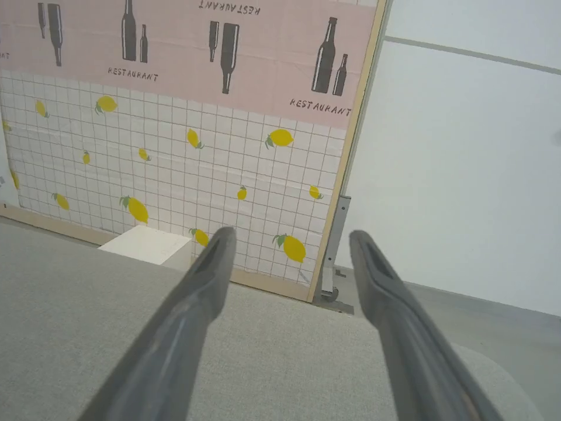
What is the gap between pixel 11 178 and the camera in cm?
113.6

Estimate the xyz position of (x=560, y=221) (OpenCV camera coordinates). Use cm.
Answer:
(95.0, 3.9, 94.3)

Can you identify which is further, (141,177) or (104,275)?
(141,177)

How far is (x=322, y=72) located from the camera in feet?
2.564

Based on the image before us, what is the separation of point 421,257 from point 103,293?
103.4cm

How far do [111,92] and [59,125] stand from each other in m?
0.262

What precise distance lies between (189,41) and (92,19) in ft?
1.062

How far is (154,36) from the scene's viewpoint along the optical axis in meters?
0.838

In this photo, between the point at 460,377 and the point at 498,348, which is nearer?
the point at 460,377

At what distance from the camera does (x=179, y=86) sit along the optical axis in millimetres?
873

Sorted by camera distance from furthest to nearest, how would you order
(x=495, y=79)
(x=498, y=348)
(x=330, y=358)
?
1. (x=498, y=348)
2. (x=495, y=79)
3. (x=330, y=358)

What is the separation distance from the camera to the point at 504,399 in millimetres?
374

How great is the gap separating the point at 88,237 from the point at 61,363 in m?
0.990

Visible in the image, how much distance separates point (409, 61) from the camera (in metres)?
0.886

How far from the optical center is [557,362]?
3.009ft

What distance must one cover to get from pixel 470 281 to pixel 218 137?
41.35 inches

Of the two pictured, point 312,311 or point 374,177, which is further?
point 374,177

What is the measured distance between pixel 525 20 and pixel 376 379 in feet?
3.480

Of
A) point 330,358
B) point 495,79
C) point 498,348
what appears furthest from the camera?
point 498,348

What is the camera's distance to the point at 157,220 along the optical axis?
3.454 feet

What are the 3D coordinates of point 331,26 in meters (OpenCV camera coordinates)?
(0.133, -0.480, 0.742)

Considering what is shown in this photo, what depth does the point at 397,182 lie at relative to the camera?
3.323ft

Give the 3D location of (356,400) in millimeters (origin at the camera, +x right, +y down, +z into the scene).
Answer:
(89, 221, 332)
